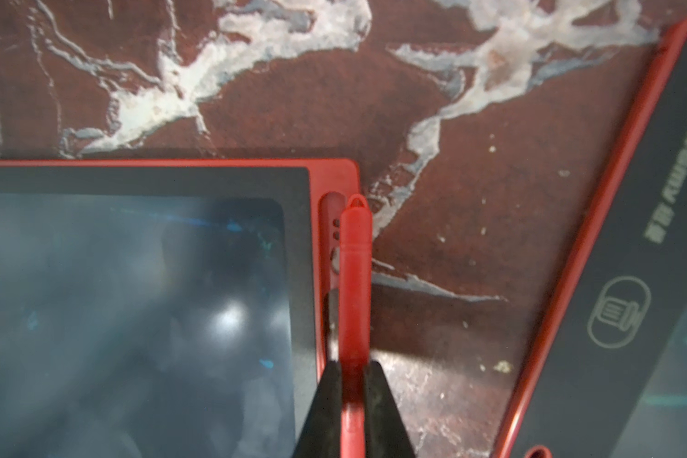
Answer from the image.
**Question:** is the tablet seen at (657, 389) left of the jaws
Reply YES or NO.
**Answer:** NO

